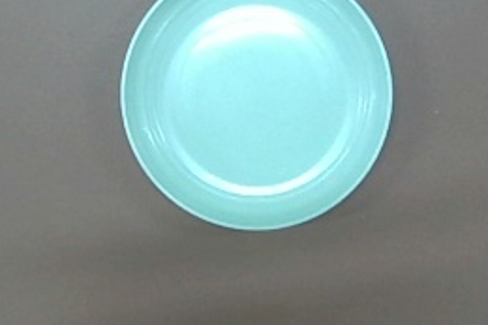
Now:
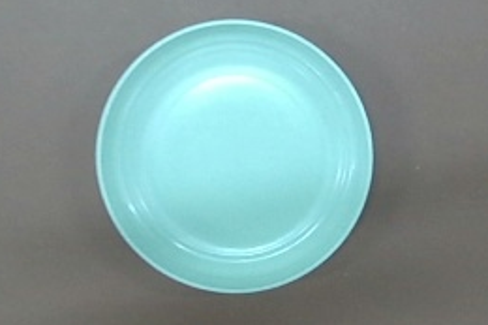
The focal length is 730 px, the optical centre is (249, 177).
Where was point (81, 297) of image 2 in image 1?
[102, 234]
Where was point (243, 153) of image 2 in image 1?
[263, 93]
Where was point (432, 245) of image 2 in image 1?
[449, 189]
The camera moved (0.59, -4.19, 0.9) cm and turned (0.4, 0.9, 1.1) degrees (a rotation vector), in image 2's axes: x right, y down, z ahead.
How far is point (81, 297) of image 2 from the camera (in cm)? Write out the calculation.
Same point in image 1: (102, 234)
Lens distortion: small
Without the rotation = (102, 234) rotated by (-0.4, -0.9, -1.1) degrees = (91, 242)
Shift in y = 242 - 297 = -55 px
Pixels from centre = 242 - 177 = 65 px
Depth = (focal length * move down - pixels from centre * move ahead) / shift = (730 * (-4.19) - 65 * 0.9) / (-55) = (-3058.7 - 58.5) / (-55) = -3117.2 / (-55) = 56.7 cm
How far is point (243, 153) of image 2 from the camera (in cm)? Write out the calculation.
Same point in image 1: (263, 93)
Lens distortion: small
Without the rotation = (263, 93) rotated by (-0.4, -0.9, -1.1) degrees = (250, 98)
Shift in y = 98 - 153 = -55 px
Pixels from centre = 98 - 177 = -79 px
Depth = (focal length * move down - pixels from centre * move ahead) / shift = (730 * (-4.19) - (-79) * 0.9) / (-55) = (-3058.7 - (-71.1)) / (-55) = -2987.6 / (-55) = 54.3 cm
